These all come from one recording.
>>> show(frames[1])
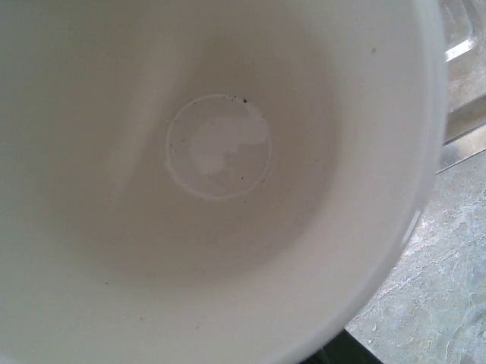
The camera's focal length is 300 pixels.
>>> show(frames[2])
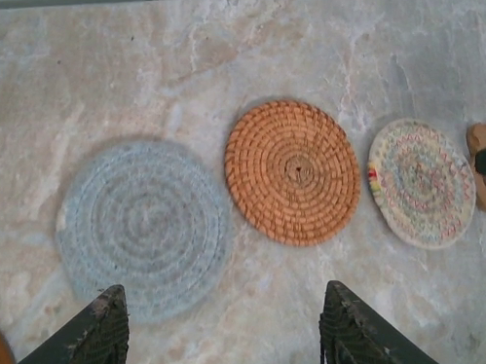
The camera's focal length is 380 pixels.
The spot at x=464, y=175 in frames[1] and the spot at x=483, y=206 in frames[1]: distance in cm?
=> 1.7 centimeters
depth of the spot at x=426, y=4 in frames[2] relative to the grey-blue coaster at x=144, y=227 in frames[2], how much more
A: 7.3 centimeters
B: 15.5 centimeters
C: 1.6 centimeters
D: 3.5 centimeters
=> B
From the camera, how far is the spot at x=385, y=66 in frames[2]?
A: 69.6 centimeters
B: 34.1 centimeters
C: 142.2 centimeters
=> B
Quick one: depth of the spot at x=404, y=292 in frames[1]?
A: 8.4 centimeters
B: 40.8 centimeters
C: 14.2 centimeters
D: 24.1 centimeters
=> C
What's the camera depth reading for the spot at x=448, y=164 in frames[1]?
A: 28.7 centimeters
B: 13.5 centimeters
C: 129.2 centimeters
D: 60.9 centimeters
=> B
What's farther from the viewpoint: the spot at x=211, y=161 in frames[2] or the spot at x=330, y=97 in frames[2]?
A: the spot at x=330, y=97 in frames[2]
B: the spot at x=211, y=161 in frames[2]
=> A
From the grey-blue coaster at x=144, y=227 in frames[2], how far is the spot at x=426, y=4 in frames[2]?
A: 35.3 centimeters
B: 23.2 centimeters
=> A
